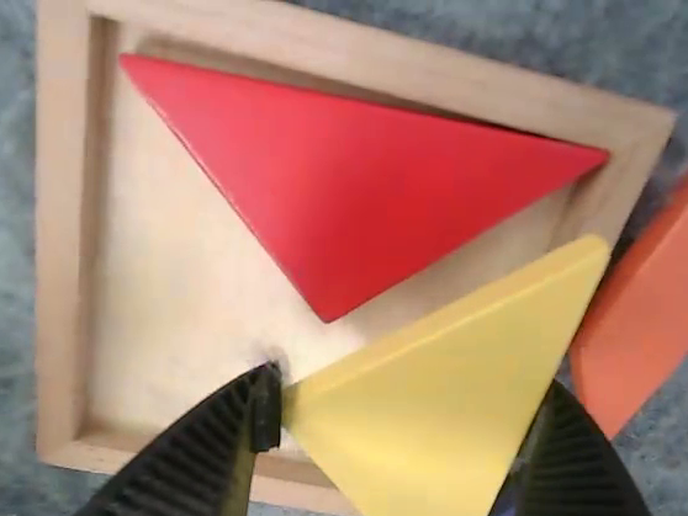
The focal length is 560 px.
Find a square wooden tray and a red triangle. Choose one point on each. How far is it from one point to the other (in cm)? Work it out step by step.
Square wooden tray: at (57, 246), depth ≈ 12.9 cm
Red triangle: at (340, 184), depth ≈ 11.4 cm
Offset across the image ≈ 6.6 cm
Depth offset = 12.9 - 11.4 = 1.5 cm
Straight-line distance = √(offset across the image² + depth offset²) = √(6.6² + 1.5²) = 6.8 cm
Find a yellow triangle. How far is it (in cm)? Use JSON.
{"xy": [440, 432], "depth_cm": 11.7}
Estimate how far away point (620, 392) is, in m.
0.14
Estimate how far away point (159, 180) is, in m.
0.13
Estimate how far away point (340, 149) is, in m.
0.11
